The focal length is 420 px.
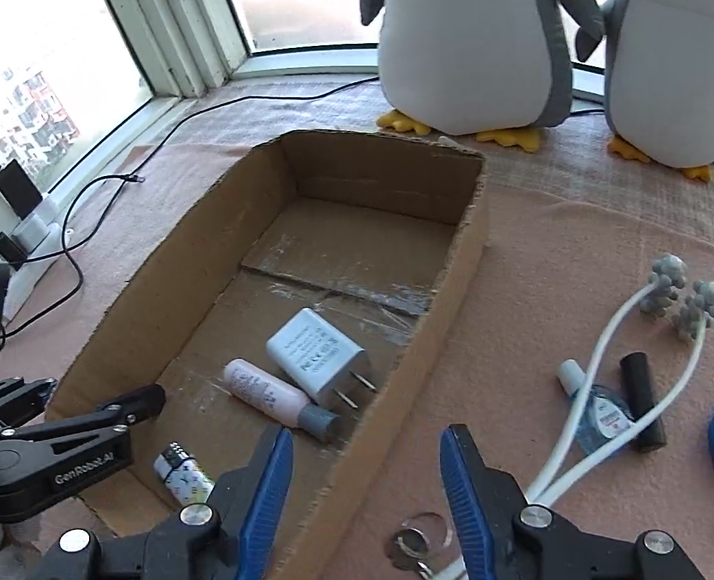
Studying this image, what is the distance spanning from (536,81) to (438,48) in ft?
0.273

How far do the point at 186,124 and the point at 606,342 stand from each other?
1.800 ft

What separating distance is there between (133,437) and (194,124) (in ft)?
1.394

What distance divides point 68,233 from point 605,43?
1.924ft

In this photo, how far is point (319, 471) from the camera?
0.196 metres

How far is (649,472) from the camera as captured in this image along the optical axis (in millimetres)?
160

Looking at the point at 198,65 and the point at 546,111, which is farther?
the point at 198,65

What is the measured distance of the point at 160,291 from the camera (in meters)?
0.249

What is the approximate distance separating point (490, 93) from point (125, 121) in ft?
1.681

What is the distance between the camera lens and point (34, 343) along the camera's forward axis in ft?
1.054

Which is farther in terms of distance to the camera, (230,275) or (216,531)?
(230,275)

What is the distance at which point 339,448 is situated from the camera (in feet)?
0.659

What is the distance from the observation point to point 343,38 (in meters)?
0.490

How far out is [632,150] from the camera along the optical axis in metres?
0.298

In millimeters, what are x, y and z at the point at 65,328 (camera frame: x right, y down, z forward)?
(-268, 29, 321)

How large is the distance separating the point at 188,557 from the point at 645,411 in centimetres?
20.5

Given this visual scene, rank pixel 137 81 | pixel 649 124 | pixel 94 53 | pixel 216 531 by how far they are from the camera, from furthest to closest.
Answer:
pixel 137 81 → pixel 94 53 → pixel 649 124 → pixel 216 531

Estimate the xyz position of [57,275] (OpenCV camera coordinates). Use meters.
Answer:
(-0.324, -0.023, 0.376)

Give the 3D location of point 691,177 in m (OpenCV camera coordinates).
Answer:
(0.289, -0.106, 0.275)

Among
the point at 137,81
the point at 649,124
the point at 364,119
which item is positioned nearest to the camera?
the point at 649,124

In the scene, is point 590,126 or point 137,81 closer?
point 590,126

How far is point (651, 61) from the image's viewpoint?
0.230 metres

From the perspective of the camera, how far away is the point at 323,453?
0.201 metres
